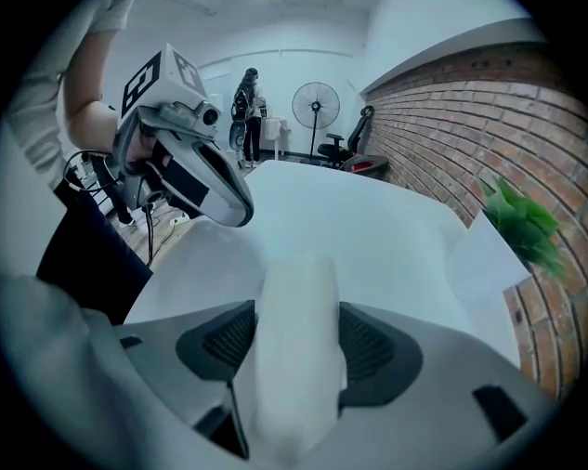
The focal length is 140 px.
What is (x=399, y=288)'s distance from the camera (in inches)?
5.00

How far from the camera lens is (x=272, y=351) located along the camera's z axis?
0.079 meters

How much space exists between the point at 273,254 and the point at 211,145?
13.6 cm

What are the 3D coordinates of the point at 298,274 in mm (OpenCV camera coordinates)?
(4, 34, 118)

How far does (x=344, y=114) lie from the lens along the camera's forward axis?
1.979 m

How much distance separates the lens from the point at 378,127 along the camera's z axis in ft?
3.996

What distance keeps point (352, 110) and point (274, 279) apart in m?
3.037

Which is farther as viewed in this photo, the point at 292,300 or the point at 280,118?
the point at 280,118

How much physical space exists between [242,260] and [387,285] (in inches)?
6.18

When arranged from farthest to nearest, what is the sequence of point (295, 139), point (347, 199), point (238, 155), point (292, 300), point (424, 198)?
1. point (295, 139)
2. point (238, 155)
3. point (424, 198)
4. point (347, 199)
5. point (292, 300)

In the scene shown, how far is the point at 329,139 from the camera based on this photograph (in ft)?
7.722

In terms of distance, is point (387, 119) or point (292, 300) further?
point (387, 119)

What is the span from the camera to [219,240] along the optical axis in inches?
6.21

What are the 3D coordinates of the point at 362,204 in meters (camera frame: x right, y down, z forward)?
(0.126, -0.056, 0.241)

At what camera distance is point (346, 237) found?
0.579 feet

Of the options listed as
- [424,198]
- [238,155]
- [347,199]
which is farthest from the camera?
[238,155]

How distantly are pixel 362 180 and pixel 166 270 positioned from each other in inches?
16.36

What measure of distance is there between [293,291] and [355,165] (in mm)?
1597

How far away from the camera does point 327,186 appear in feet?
0.918

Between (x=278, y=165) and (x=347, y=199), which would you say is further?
(x=278, y=165)

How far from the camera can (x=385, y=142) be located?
104.4 cm

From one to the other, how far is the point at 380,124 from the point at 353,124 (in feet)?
3.882

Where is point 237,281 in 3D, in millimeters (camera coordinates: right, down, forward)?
(-53, 44, 124)
